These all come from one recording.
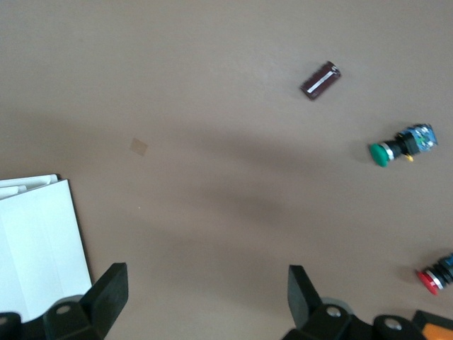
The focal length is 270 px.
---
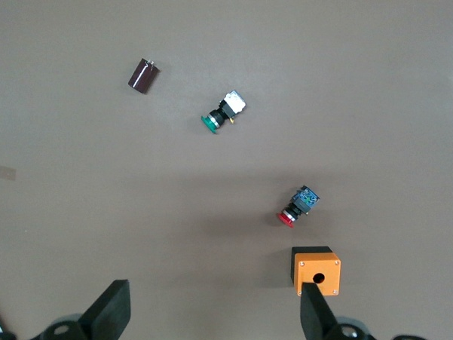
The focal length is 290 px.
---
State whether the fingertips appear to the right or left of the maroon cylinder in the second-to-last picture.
Left
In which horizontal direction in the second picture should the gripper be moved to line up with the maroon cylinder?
Left
